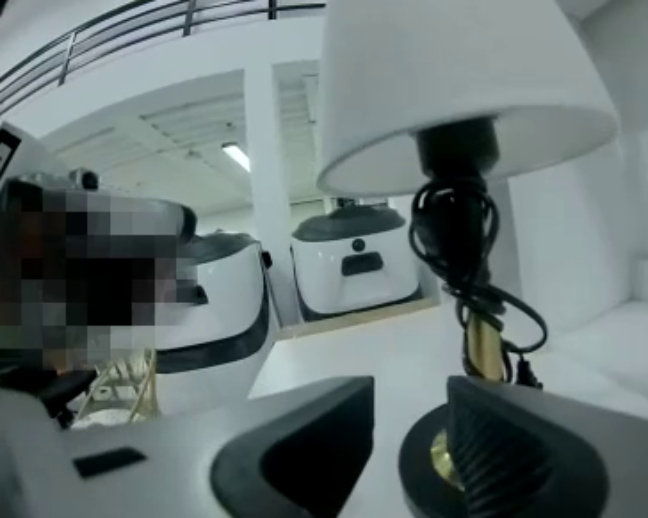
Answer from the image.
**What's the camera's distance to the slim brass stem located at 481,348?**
That's 12.7 centimetres.

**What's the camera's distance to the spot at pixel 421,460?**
That's 15.3 centimetres.

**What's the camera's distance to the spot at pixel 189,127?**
That's 296.2 centimetres.

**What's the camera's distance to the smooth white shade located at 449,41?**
That's 6.2 centimetres.

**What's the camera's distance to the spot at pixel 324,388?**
That's 9.5 centimetres.

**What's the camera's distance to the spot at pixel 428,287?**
That's 113.5 centimetres.

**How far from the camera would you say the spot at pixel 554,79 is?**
The spot at pixel 554,79 sits about 5.2 centimetres away.

